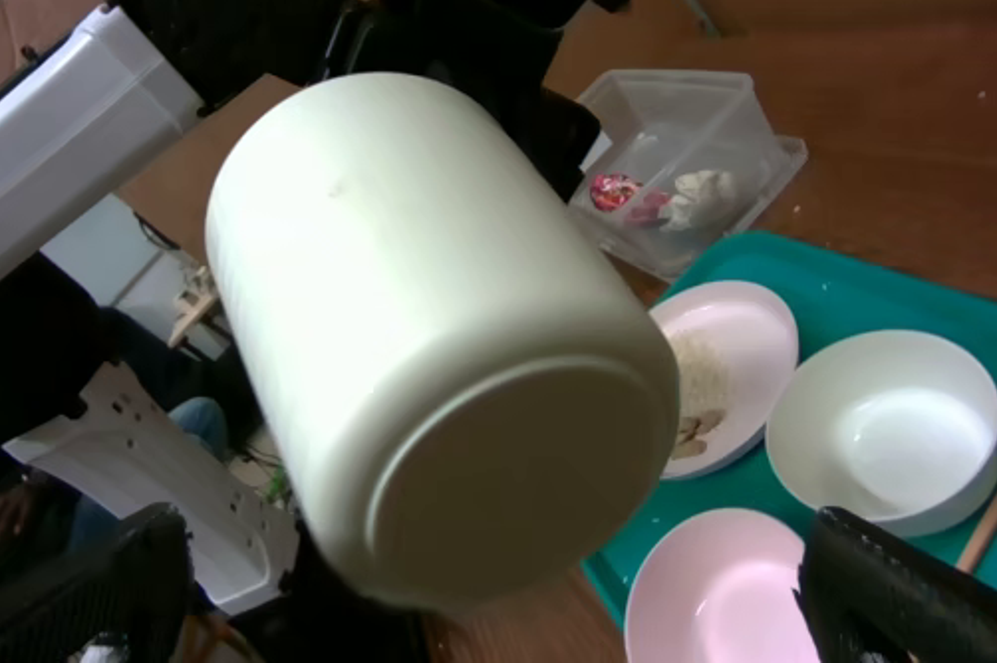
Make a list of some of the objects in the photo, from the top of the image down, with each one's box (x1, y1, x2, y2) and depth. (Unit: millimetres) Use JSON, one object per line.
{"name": "clear plastic container", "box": [570, 69, 806, 280], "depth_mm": 586}
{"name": "white bowl", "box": [651, 280, 798, 480], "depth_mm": 509}
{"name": "pink plate", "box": [626, 508, 818, 663], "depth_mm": 384}

